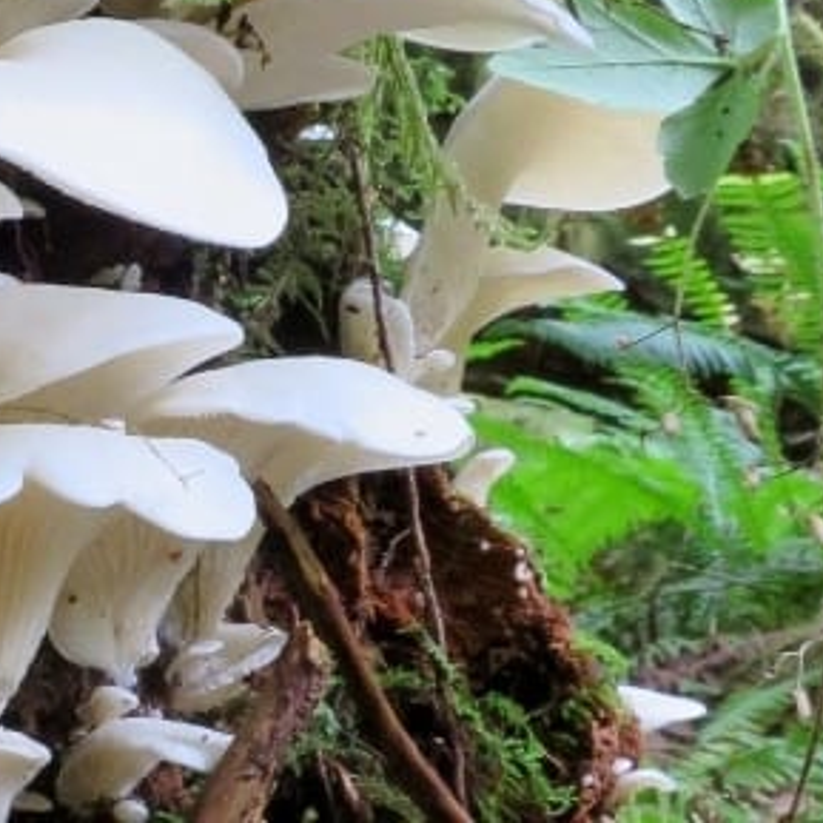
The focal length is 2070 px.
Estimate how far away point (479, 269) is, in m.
0.534
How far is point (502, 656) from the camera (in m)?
0.534
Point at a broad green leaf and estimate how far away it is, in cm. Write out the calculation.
Location: (619, 61)
Edges: (491, 61), (727, 64)
Apparent size = √((727 − 491)² + (64 − 61)²) = 236 px
Real size ≈ 5.2 cm
Distance = focal length × real size / apparent size = 2070 × 5.2 / 236 = 45.6 cm
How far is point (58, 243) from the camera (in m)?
0.460
